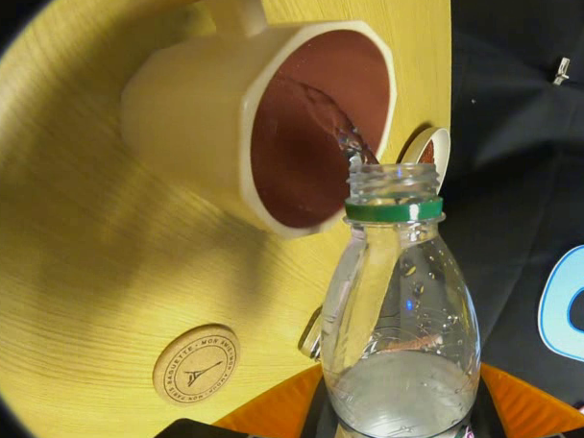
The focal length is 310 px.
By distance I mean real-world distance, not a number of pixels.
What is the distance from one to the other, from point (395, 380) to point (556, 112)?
1.045m

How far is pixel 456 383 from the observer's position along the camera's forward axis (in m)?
0.081

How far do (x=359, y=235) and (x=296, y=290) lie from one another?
1.006 ft

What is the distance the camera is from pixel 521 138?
0.704 metres

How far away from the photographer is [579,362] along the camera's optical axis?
0.371 m

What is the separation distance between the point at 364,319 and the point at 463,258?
2.015ft

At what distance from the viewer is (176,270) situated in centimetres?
22.7

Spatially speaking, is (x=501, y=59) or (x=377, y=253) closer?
(x=377, y=253)

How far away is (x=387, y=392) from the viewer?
8.6 centimetres

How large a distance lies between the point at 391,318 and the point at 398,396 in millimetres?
33

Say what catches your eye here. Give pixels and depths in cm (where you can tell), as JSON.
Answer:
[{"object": "bottle", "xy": [401, 331], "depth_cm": 8.6}, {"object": "worktop", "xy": [64, 264]}, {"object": "cup", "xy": [261, 120]}]

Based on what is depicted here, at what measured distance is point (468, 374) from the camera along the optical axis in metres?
0.083

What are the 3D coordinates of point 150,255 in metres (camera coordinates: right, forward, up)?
(-0.102, 0.204, -0.025)

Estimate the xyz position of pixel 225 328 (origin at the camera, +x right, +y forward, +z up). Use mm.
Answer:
(-72, 287, -117)

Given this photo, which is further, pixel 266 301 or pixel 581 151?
pixel 581 151

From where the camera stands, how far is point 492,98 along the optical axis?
78.2 cm

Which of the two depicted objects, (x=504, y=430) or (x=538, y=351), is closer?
(x=504, y=430)

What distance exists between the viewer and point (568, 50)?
0.531m
